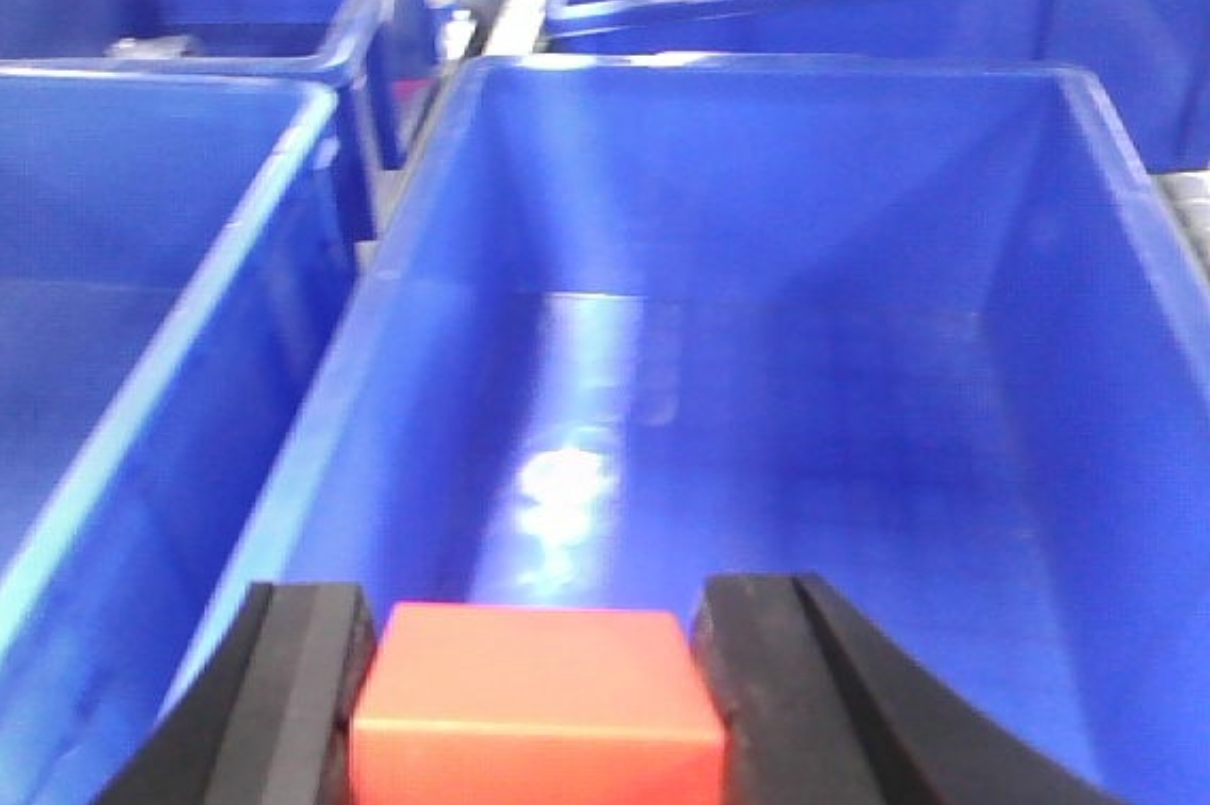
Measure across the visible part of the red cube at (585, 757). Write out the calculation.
Actual size: about 3.1 cm
Edges: (352, 757), (723, 757)
Size in pixels = 723 - 352 = 371 px
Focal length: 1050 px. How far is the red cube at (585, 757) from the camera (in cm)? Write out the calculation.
Depth = focal length * actual size / size in pixels = 1050 * 3.1 / 371 = 8.8 cm
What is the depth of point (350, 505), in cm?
41.3
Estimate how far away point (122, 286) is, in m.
0.74
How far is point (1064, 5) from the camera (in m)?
0.68
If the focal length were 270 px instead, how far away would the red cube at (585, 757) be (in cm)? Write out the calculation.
Depth = focal length * actual size / size in pixels = 270 * 3.1 / 371 = 2.3 cm
